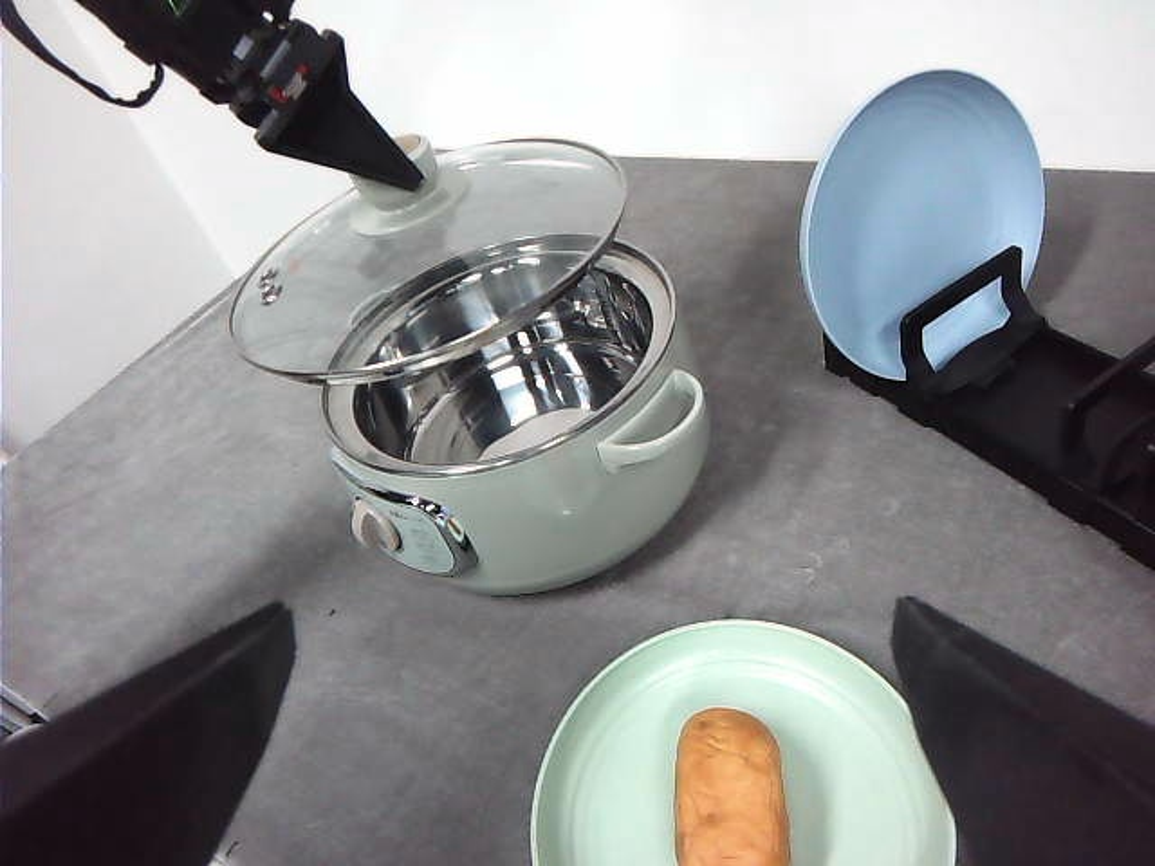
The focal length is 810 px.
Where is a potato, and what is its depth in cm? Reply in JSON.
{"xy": [731, 789], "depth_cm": 37.3}
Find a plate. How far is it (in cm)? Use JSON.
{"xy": [612, 776], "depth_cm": 43.4}
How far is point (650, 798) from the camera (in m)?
0.422
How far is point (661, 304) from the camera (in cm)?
51.3
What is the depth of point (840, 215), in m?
0.532
